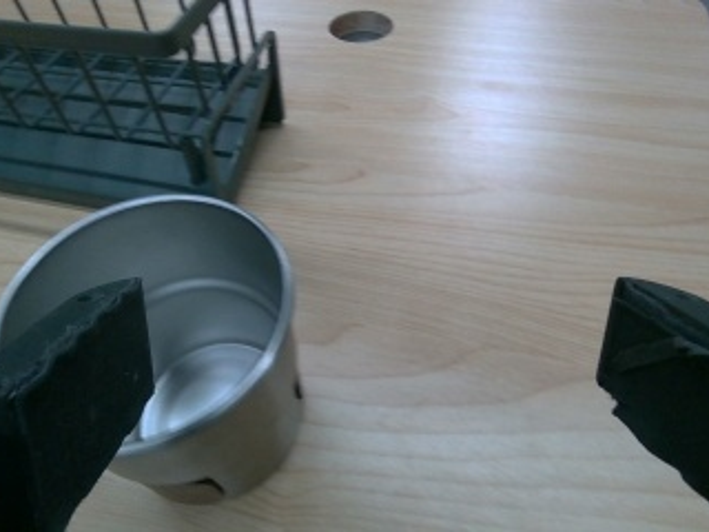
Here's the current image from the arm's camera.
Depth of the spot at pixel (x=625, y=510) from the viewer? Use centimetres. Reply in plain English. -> From the viewpoint of this photo, the spot at pixel (x=625, y=510) is 16.9 centimetres away.
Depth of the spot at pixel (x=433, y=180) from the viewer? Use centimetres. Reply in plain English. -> From the viewpoint of this photo, the spot at pixel (x=433, y=180) is 26.6 centimetres away.
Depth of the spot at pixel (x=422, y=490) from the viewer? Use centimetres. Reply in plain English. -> From the viewpoint of this photo, the spot at pixel (x=422, y=490) is 17.3 centimetres away.
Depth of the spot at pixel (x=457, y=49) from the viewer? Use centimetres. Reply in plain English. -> From the viewpoint of this photo, the spot at pixel (x=457, y=49) is 34.5 centimetres away.
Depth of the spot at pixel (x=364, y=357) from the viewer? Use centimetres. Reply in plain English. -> From the viewpoint of this photo, the spot at pixel (x=364, y=357) is 20.4 centimetres away.
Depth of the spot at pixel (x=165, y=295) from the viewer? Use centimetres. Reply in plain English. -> From the viewpoint of this photo, the spot at pixel (x=165, y=295) is 17.3 centimetres away.
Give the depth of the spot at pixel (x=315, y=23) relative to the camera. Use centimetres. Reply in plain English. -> The spot at pixel (x=315, y=23) lies at roughly 37.5 centimetres from the camera.
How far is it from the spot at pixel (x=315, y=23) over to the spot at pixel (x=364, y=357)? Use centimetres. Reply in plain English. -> Between the spot at pixel (x=315, y=23) and the spot at pixel (x=364, y=357), the distance is 28.7 centimetres.
